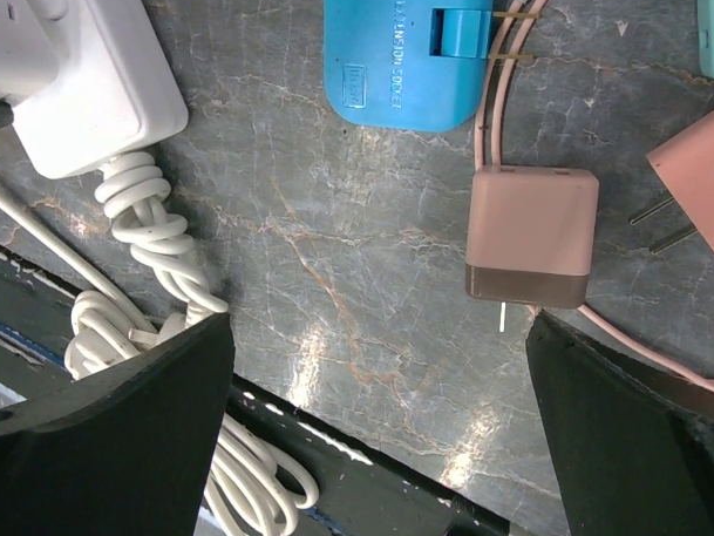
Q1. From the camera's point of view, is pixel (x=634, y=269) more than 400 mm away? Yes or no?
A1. No.

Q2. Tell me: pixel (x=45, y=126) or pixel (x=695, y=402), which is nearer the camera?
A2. pixel (x=695, y=402)

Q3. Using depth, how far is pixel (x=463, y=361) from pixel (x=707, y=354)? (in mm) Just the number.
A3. 94

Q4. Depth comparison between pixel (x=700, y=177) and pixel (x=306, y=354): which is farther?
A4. pixel (x=306, y=354)

